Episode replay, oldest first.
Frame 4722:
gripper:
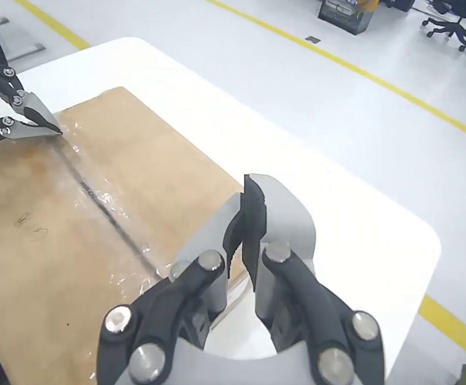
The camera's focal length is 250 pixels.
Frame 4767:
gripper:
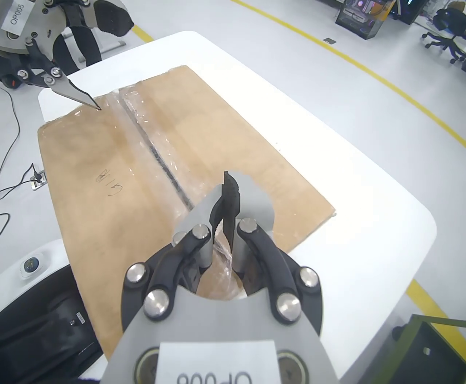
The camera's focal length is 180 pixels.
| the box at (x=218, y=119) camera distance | 23.1 centimetres |
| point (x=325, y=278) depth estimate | 29.4 centimetres |
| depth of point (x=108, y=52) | 160.6 centimetres |
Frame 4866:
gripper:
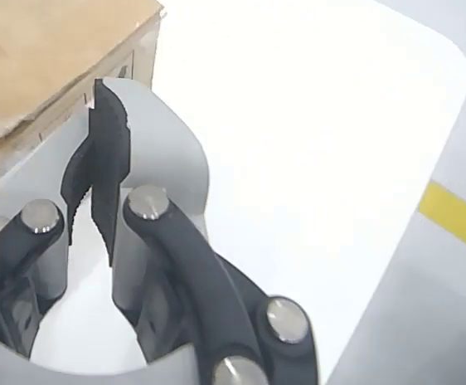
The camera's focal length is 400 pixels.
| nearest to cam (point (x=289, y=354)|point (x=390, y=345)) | point (x=289, y=354) |
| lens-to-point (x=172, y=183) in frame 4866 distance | 9.4 centimetres |
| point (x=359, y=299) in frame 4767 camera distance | 27.8 centimetres |
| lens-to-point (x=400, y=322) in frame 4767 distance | 74.3 centimetres |
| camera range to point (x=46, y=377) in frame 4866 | 6.1 centimetres |
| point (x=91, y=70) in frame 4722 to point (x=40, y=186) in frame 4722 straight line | 53.8 centimetres |
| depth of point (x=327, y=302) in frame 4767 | 27.7 centimetres |
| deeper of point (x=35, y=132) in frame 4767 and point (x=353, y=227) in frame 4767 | point (x=35, y=132) in frame 4767 |
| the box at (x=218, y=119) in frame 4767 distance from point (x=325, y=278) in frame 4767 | 31.7 centimetres |
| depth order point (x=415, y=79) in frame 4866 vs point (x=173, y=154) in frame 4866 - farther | point (x=415, y=79) in frame 4866 |
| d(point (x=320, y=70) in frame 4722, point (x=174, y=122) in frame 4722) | 172.5 centimetres |
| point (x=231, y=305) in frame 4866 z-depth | 7.6 centimetres |
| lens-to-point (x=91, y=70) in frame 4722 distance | 66.2 centimetres |
